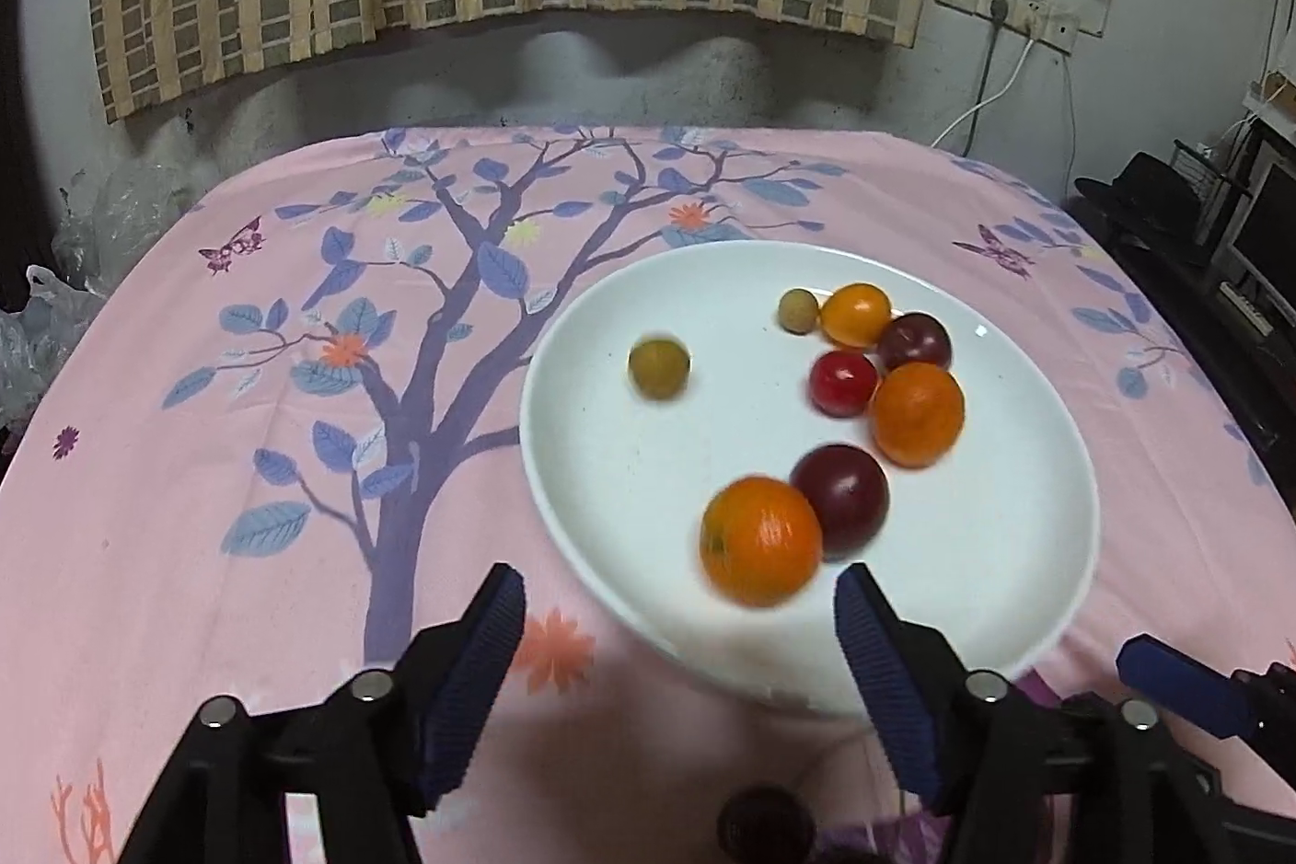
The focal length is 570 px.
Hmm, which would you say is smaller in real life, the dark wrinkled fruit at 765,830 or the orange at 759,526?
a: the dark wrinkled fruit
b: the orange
a
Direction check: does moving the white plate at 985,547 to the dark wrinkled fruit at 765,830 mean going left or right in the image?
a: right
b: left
b
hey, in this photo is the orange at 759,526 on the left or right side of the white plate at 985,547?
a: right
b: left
b
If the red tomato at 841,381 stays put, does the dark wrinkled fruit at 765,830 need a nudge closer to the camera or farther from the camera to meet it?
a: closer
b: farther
b
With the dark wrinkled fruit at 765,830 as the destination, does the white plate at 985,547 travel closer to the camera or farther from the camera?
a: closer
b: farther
a
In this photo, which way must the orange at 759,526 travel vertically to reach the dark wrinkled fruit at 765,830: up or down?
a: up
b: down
b
